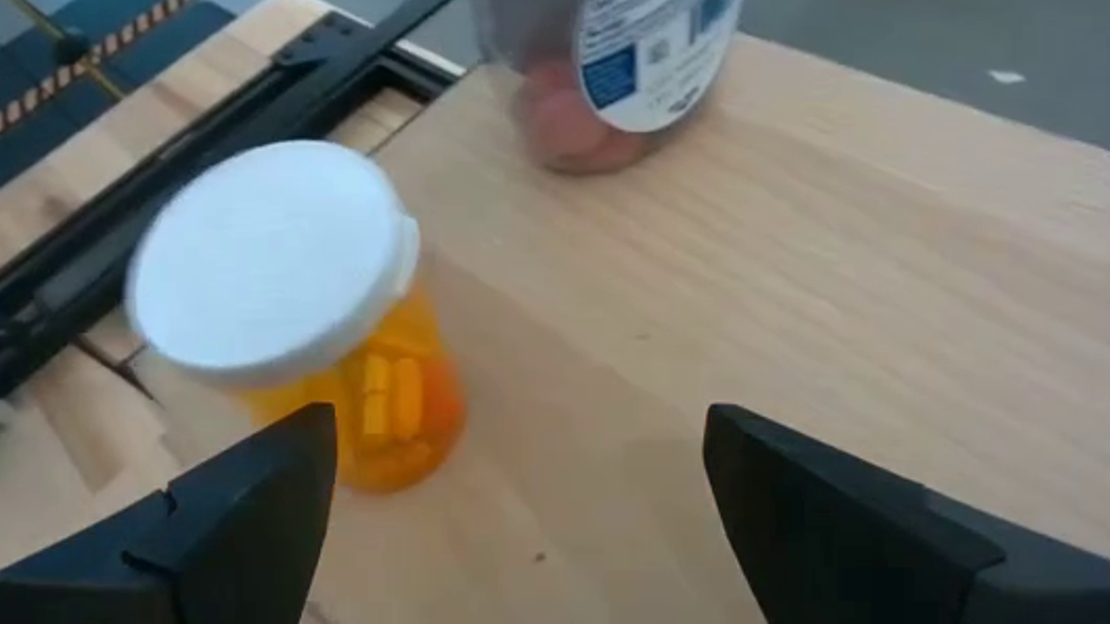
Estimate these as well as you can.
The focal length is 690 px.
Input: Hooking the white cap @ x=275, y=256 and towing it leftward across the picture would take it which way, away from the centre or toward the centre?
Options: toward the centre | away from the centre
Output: away from the centre
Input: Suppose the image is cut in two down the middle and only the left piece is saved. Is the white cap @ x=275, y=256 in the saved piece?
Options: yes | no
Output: yes
